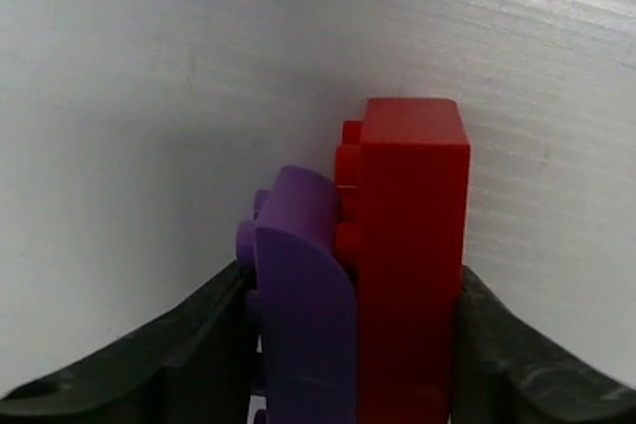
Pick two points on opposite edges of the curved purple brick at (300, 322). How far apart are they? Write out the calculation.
Physical size ~ 2.0 cm
Edges: (257, 326), (356, 317)
Size in pixels = sqrt((356 - 257)**2 + (326 - 317)**2) = 99 px
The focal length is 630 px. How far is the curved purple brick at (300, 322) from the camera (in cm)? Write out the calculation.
Distance = focal length * physical size / size in pixels = 630 * 2.0 / 99 = 12.7 cm
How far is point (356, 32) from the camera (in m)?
0.129
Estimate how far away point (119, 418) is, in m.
0.066
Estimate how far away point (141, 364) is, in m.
0.086
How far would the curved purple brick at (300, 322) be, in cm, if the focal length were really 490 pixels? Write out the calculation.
Distance = focal length * physical size / size in pixels = 490 * 2.0 / 99 = 9.9 cm
